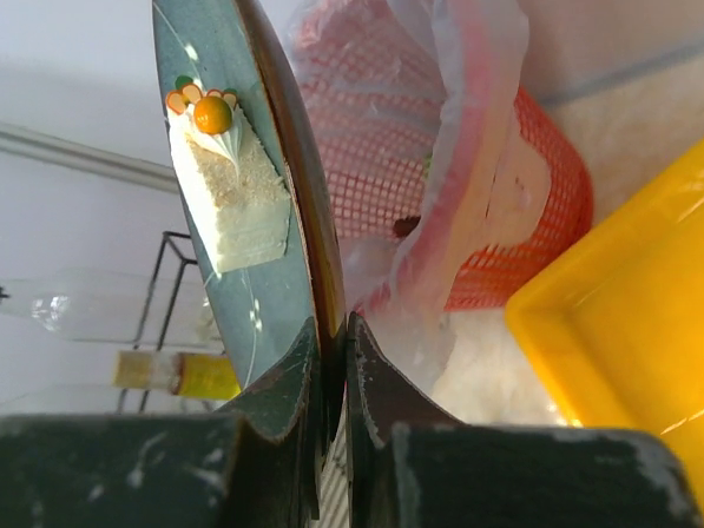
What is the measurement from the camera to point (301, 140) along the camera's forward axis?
0.363ft

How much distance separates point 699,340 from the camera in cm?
31.3

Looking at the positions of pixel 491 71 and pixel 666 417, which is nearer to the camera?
pixel 491 71

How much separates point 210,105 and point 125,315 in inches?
12.46

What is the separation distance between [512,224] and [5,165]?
660 mm

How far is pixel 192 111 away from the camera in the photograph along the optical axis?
0.16 m

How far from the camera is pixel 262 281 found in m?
0.20

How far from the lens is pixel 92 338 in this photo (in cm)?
41.0

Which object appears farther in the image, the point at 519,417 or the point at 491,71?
the point at 519,417

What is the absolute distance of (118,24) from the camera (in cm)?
38.6

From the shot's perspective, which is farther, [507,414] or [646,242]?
[507,414]

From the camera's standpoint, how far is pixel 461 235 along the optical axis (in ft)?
0.74

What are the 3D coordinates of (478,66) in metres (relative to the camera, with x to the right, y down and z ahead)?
(0.059, -0.093, 0.216)

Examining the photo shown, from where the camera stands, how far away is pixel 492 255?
29.2cm

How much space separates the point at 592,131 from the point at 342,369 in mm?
385

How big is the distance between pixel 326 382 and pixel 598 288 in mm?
332

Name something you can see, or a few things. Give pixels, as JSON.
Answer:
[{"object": "plate", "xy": [267, 116]}]

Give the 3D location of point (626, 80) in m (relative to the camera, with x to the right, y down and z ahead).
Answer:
(0.226, -0.151, 0.378)
